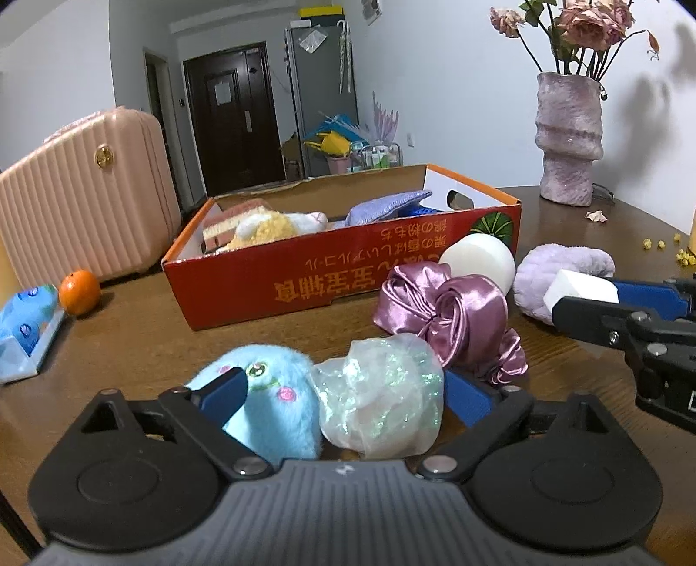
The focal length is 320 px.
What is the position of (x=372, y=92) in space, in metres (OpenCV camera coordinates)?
(0.190, -1.475, 2.107)

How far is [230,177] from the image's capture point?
14.090ft

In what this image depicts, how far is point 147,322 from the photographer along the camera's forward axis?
0.294 metres

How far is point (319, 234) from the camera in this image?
247 mm

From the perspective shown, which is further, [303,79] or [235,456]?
[303,79]

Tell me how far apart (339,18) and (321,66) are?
1.817 ft

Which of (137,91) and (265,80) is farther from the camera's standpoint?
(265,80)

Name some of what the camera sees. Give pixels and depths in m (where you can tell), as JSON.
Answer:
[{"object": "white round sponge", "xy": [479, 261], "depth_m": 0.227}, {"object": "pink suitcase", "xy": [83, 200], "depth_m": 0.314}, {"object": "purple satin scrunchie", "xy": [448, 314]}, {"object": "blue wipes pack", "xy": [26, 322]}, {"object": "lilac fuzzy band", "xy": [561, 270]}, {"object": "iridescent crinkly pouch", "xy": [383, 396], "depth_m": 0.135}]

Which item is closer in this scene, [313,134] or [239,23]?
[313,134]

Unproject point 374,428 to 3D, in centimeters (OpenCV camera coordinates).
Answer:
(1.2, 5.8, 12.9)

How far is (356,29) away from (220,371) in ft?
9.371

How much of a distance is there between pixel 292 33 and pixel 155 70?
6.353 ft

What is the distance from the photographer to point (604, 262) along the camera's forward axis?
20.8 centimetres

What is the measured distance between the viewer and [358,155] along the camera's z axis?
190.8 cm

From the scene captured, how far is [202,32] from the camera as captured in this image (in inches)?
120.95

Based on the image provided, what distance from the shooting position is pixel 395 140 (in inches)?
75.54

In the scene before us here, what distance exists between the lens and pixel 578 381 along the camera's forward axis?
0.566ft

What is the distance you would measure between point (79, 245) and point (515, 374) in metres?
0.515
